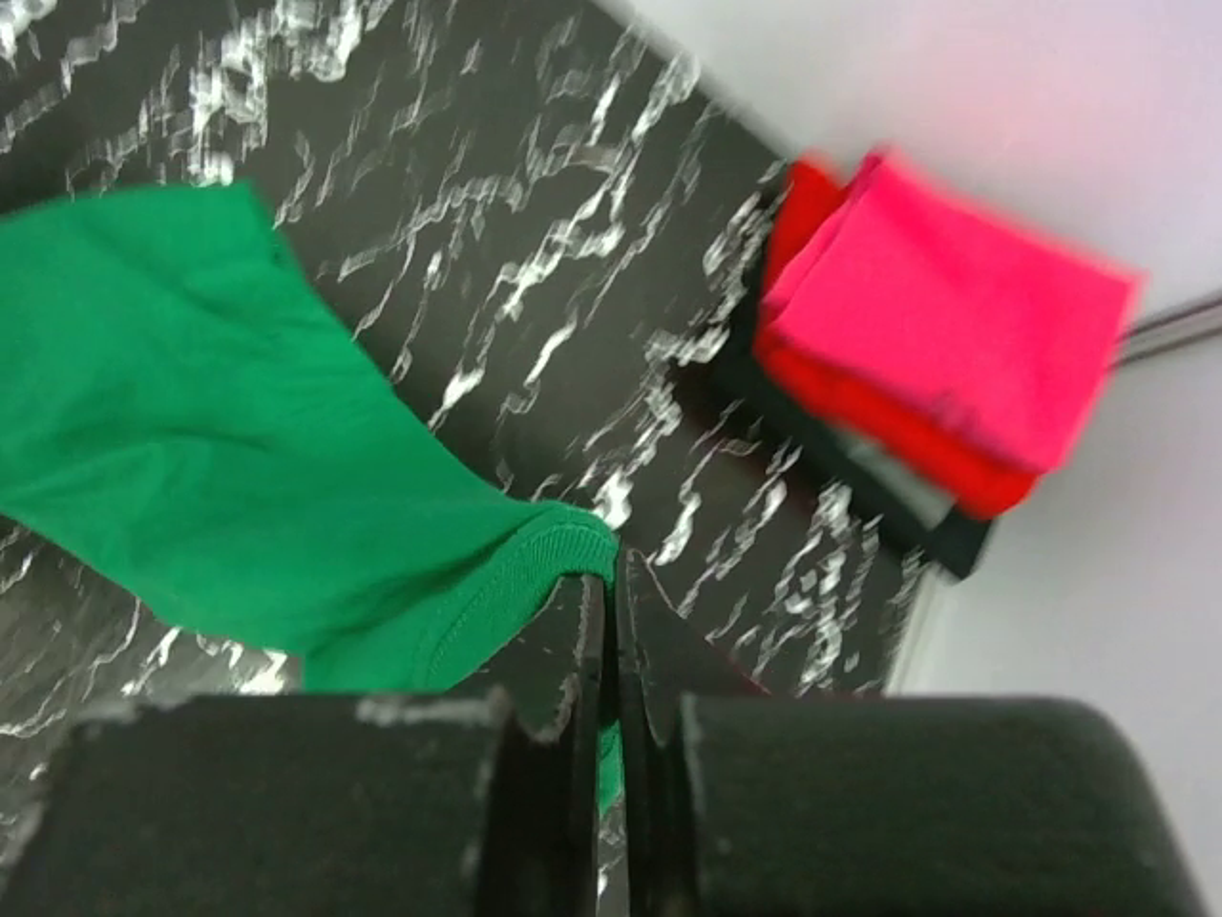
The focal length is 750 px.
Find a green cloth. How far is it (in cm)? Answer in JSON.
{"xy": [205, 440], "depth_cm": 39.5}
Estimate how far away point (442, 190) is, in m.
0.50
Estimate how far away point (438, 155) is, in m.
0.50
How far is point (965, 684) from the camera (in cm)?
57.0
